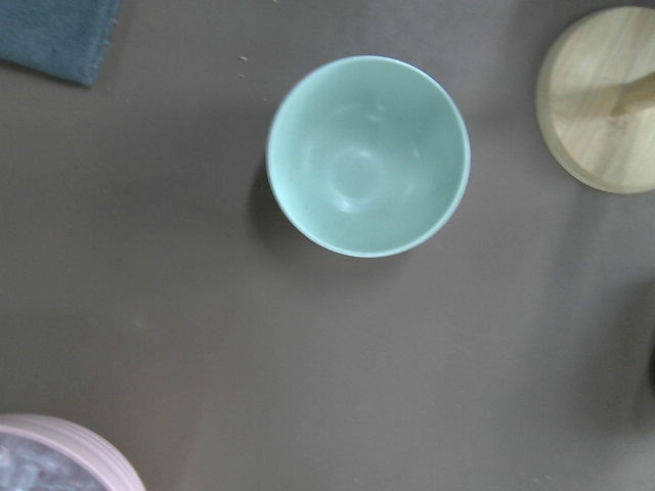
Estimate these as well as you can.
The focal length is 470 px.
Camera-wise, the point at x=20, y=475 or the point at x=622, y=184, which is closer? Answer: The point at x=20, y=475.
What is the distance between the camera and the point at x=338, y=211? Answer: Approximately 0.352 metres.
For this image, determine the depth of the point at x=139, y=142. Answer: Approximately 0.356 metres.
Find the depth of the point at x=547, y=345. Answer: Approximately 0.376 metres.
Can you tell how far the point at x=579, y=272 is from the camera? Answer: Approximately 0.378 metres.
